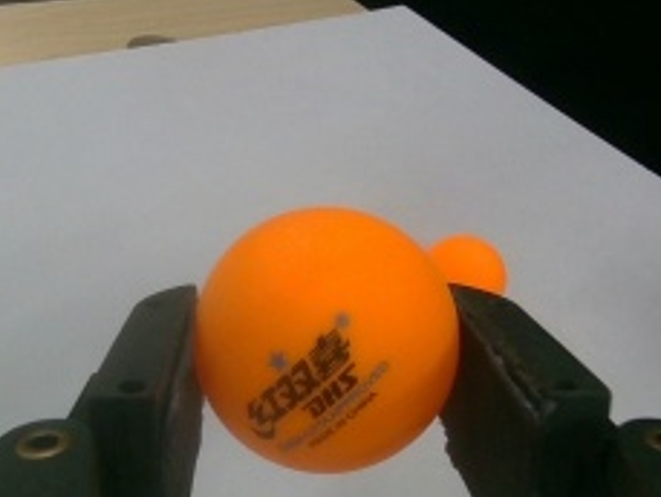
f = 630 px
Can you estimate how wide the orange table tennis ball at (x=324, y=310) actually is?
[A] 33 mm
[B] 14 mm
[C] 49 mm
[D] 21 mm
A

camera to the orange table tennis ball at (x=324, y=310) distance pls
[A] 18 mm
[B] 45 mm
[C] 69 mm
[D] 29 mm
C

